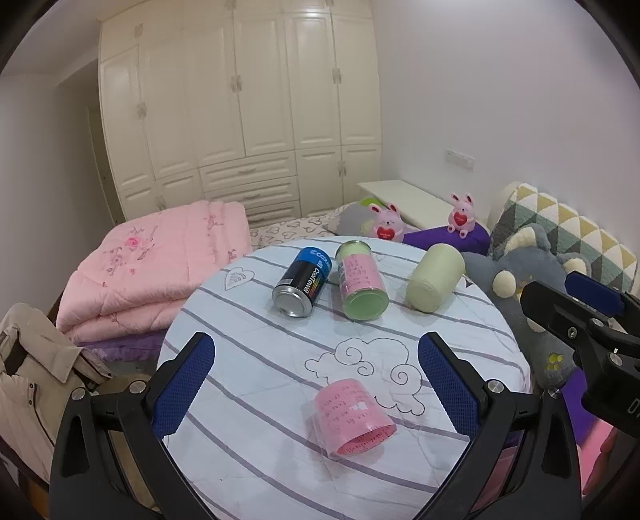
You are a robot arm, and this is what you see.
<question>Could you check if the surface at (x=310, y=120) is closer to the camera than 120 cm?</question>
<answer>no</answer>
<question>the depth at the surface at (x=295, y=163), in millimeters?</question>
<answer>1875</answer>
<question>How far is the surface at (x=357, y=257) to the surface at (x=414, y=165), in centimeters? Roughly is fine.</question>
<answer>155</answer>
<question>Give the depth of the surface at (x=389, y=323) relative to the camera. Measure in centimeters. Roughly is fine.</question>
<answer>34</answer>
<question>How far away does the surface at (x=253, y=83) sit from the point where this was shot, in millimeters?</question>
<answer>1441</answer>
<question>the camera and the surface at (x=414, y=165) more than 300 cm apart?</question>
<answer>no</answer>
